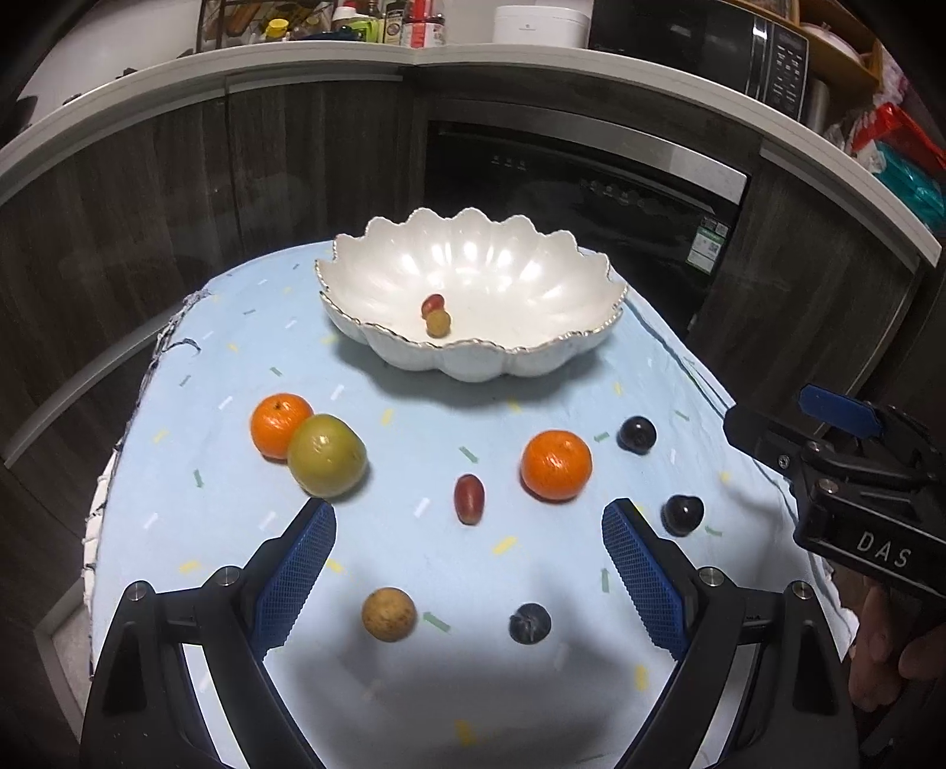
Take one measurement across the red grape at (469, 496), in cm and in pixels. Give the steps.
Actual span ~ 3.1 cm
Opposite edges: (469, 474), (469, 525)
Apparent span = 525 - 474 = 51 px
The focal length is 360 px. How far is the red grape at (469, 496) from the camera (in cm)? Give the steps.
Distance = focal length * actual span / apparent span = 360 * 3.1 / 51 = 21.9 cm
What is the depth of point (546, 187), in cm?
52.8
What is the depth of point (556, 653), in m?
0.15
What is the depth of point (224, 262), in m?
0.47
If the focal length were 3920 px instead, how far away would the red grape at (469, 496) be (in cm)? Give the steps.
Distance = focal length * actual span / apparent span = 3920 * 3.1 / 51 = 238.3 cm
